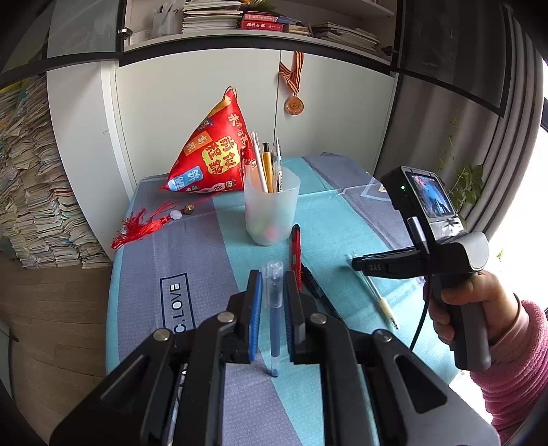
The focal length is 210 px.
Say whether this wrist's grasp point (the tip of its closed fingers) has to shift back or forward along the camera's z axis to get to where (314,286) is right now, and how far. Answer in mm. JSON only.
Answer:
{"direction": "forward", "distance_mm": 121}

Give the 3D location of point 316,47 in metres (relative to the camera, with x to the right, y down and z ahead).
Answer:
(0.141, -0.597, 0.514)

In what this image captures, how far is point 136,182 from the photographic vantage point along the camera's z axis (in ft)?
2.061

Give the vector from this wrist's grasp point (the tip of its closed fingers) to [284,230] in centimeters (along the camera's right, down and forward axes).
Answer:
(1.3, -2.5, 17.2)

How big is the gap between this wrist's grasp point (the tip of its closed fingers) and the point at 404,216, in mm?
122

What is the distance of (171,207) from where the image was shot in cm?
35.0

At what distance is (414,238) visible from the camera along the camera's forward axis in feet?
0.474

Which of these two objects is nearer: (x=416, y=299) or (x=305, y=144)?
(x=416, y=299)

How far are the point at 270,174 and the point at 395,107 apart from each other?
0.855m

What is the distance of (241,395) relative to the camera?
5.99 inches

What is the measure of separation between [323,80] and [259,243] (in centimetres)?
62.7

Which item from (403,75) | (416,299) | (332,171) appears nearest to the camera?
(416,299)

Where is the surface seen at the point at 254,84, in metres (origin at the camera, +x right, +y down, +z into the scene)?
(-0.065, -0.432, 0.550)

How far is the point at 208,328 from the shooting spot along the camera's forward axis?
0.070 meters

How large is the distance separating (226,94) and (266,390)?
0.443m

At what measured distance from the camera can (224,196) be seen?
1.274ft

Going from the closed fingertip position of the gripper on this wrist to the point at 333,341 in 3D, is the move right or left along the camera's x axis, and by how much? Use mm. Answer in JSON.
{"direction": "right", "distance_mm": 21}

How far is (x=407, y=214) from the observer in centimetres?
15.4

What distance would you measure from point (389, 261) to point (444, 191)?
4.17 inches

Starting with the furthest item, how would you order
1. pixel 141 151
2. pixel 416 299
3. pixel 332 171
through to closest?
pixel 141 151 > pixel 332 171 > pixel 416 299

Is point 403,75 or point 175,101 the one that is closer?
point 175,101

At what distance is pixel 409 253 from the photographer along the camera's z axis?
0.154 meters

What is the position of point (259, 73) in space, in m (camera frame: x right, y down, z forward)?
(-0.050, -0.463, 0.527)

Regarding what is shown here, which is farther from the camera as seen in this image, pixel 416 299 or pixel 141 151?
pixel 141 151

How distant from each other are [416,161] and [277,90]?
2.106 feet

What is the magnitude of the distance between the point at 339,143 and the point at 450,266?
0.780 m

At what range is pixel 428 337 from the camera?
195mm
